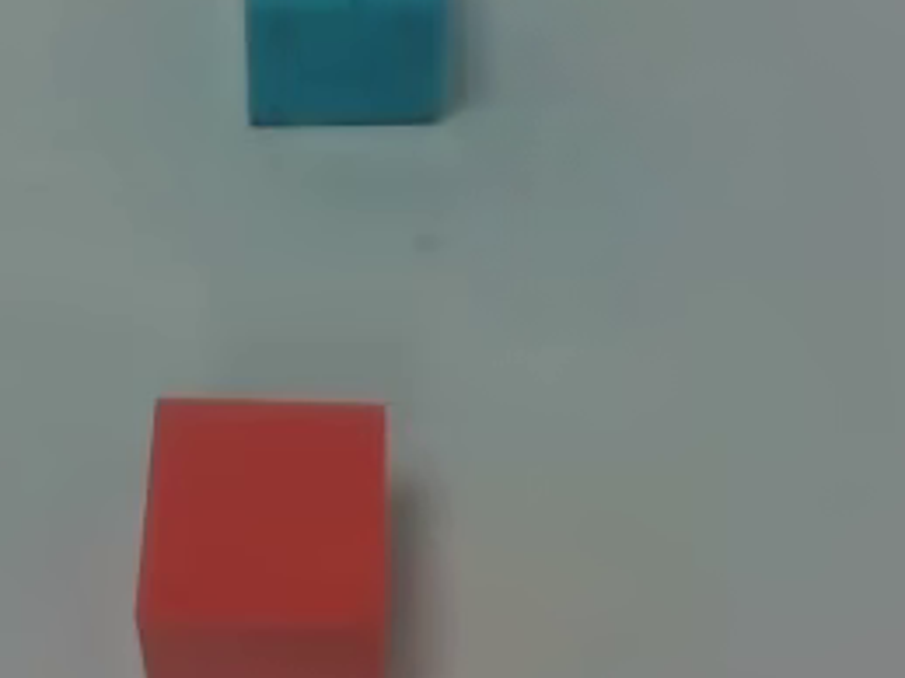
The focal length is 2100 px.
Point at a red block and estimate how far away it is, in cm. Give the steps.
Location: (263, 581)
Opposite edges: (142, 553), (390, 561)
Size in the image = sqrt((390 - 142)**2 + (561 - 553)**2) = 248 px
Physical size ~ 3.8 cm
Depth = focal length * physical size / size in the image = 2100 * 3.8 / 248 = 32.2 cm
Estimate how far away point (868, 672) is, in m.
0.345
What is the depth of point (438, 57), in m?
0.404
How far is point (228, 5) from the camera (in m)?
0.438
